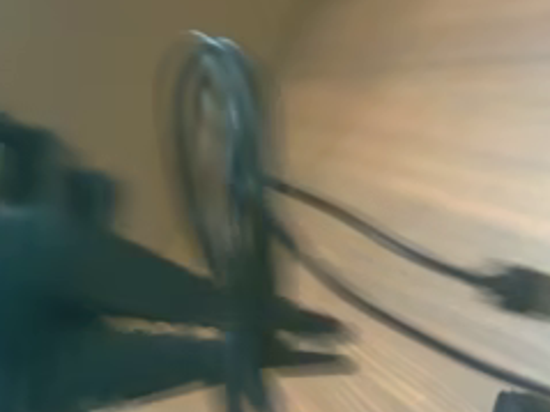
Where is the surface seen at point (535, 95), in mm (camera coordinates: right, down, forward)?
(200, -88, 621)

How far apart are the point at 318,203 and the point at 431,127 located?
0.15 metres

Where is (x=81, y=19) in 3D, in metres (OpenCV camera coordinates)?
(-0.260, -0.252, 0.971)

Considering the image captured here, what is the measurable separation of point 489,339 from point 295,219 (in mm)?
307

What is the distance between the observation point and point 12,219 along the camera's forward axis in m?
0.17

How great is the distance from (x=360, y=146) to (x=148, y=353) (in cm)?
63.3

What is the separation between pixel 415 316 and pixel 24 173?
46.8cm

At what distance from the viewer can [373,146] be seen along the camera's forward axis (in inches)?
30.17

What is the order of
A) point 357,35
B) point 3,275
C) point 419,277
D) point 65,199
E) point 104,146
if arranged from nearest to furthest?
1. point 3,275
2. point 65,199
3. point 419,277
4. point 357,35
5. point 104,146

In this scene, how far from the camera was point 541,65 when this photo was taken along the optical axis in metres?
0.63

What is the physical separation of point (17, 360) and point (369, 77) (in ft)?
2.34

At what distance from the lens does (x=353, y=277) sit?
699mm

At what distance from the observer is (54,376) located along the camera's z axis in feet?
0.54

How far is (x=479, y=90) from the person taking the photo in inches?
26.66

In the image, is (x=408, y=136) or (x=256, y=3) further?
(x=256, y=3)

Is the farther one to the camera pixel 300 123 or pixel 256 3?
pixel 256 3

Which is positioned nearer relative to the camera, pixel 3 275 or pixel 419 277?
pixel 3 275

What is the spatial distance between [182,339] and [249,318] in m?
0.02

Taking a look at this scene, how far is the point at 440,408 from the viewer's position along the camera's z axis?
556mm

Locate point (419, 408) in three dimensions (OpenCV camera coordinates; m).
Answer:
(0.101, 0.144, 0.571)

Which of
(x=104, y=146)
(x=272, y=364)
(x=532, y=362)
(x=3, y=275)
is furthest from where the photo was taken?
(x=104, y=146)

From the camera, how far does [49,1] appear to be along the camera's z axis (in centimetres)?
95.1

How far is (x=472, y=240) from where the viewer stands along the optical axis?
60.4 centimetres
